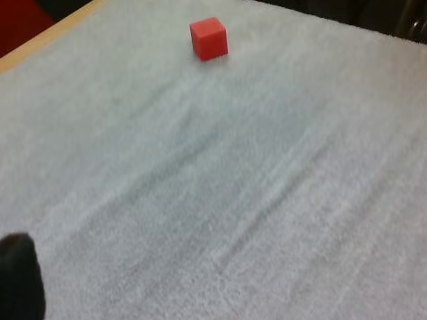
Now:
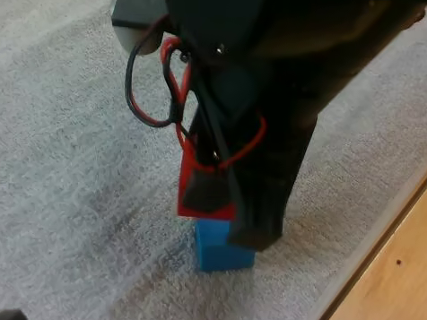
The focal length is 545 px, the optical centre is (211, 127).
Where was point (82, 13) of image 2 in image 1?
[119, 192]
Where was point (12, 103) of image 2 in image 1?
[60, 306]
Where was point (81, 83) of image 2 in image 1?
[129, 270]
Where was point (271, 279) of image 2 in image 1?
out of view
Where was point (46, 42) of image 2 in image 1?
[87, 230]
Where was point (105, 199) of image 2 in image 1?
out of view
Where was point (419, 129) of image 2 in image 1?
out of view
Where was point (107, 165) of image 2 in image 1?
out of view
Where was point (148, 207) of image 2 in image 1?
out of view
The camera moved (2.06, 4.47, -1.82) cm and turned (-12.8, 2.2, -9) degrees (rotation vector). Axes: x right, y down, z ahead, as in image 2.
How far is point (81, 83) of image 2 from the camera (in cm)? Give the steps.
Same point in image 1: (129, 270)
Lens distortion: small
Corrected for the turn = (129, 270) rotated by (12.8, -2.2, 9) degrees = (99, 130)
Shift in y = 130 − 83 = 47 px
Pixels from centre = 130 − 127 = 3 px
Depth = (focal length × move down − pixels from centre × move ahead) / shift = (545 × 4.47 − 3 × (-1.82)) / 47 = (2436.15 − (-5.46)) / 47 = 2441.61 / 47 = 51.9 cm
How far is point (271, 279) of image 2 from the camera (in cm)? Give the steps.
Same point in image 1: out of view, so can't triangulate
Depth by eye ≈ 41.4 cm
